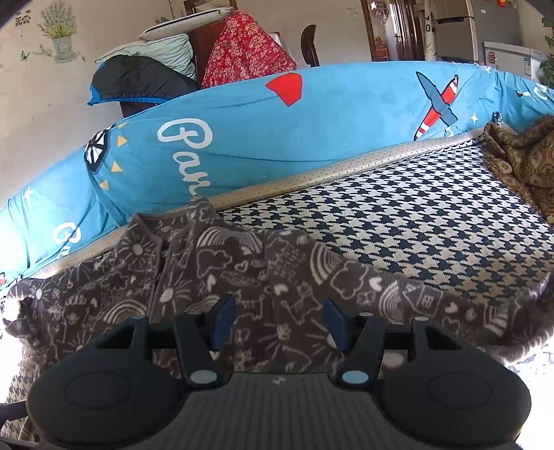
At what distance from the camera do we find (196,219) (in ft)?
0.941

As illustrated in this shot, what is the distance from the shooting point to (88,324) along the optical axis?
0.792 feet

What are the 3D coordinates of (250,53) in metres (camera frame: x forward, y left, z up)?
(0.908, 0.121, 0.814)

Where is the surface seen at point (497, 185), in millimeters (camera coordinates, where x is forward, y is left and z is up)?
(282, -336, 85)

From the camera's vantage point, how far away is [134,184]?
362mm

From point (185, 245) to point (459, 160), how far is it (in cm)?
45.8

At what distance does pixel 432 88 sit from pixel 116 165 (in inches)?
23.56

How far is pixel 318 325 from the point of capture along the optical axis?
204 millimetres

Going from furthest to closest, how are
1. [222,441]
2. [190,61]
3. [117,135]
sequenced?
[190,61] > [117,135] > [222,441]

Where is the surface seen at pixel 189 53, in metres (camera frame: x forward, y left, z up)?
(0.925, 0.415, 0.880)

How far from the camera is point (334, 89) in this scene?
1.195 feet

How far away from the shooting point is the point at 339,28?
2.573 metres

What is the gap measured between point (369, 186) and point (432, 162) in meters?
0.143

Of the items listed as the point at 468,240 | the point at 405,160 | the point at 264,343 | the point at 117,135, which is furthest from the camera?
the point at 405,160

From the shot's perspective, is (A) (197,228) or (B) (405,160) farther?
(B) (405,160)

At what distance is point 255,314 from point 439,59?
2.600 m

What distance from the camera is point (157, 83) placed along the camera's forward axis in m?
0.944

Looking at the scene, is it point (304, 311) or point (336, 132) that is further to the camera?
point (336, 132)

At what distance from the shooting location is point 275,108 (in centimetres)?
36.2

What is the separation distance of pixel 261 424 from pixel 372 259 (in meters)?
0.232

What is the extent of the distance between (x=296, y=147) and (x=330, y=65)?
6.67 inches

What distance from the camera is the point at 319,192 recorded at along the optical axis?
357mm

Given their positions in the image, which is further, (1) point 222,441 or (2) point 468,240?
(2) point 468,240
